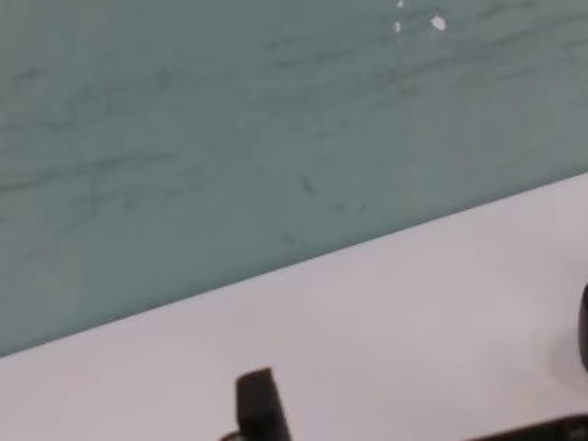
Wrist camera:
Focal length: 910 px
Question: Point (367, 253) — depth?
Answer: Around 57.3 cm.

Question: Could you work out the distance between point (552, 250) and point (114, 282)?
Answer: Somewhere around 25.9 cm.

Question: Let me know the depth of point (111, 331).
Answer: Its depth is about 55.5 cm.

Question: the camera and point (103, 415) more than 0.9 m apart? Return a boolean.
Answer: false

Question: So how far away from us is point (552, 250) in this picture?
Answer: The camera is 51.6 cm from point (552, 250).

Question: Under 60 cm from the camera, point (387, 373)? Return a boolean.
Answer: true

